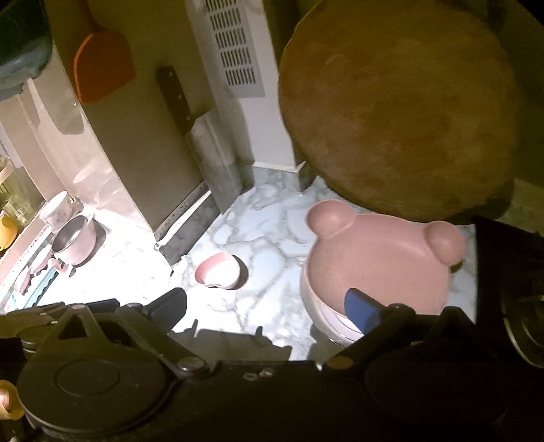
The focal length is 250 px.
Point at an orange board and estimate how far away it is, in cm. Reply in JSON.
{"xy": [102, 68], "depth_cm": 22.0}
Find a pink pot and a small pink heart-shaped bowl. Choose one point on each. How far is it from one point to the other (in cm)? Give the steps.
Pink pot: at (73, 243), depth ~ 44.9 cm
Small pink heart-shaped bowl: at (221, 270), depth ~ 40.5 cm
Gap across the image ~ 36.4 cm
Depth gap = 44.9 - 40.5 = 4.4 cm
Distance = sqrt(gap across the image**2 + depth gap**2) = sqrt(36.4**2 + 4.4**2) = 36.7 cm
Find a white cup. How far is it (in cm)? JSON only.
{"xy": [56, 207], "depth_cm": 47.8}
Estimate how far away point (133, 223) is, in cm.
42.1
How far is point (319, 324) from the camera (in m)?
0.288
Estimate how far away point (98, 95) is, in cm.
23.6
